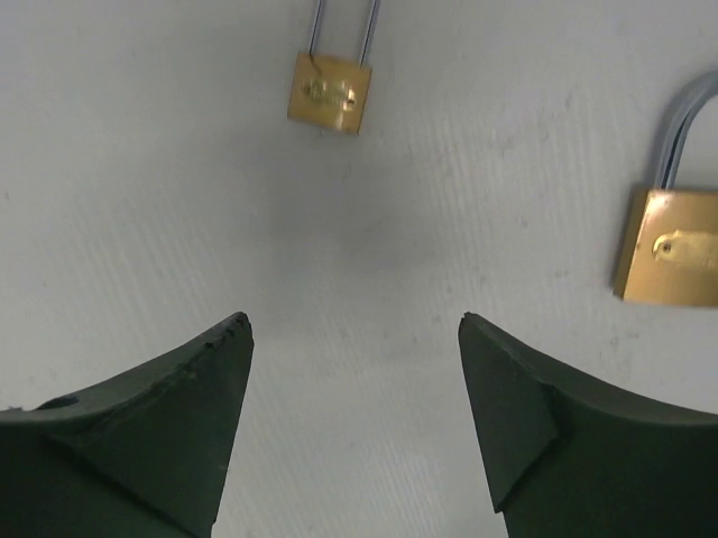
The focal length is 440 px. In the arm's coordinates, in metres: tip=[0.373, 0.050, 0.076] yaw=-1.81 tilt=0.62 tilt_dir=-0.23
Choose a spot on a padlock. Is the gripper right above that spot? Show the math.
Padlock: at (330, 89)
Going straight down, the gripper lands at: (358, 278)
Offset right in the image ≈ -0.011 m
Offset up in the image ≈ 0.082 m
Image right, in the arm's axes = (cos(yaw), sin(yaw)) = (cos(-1.81), sin(-1.81)) = (-0.237, -0.972)
Image up, in the arm's axes = (-sin(yaw), cos(yaw)) = (0.972, -0.237)
Move = offset right × image right + offset up × image up = -0.011 × (-0.237, -0.972) + 0.082 × (0.972, -0.237) = (0.082, -0.009) m
Goal = tip + move = (0.373, 0.050) + (0.082, -0.009) = (0.455, 0.041) m
Distance to move = √(0.082² + (-0.009)²) = 0.082 m
Lined up (within 0.02 m)? 0.082 ≥ 0.02, so no
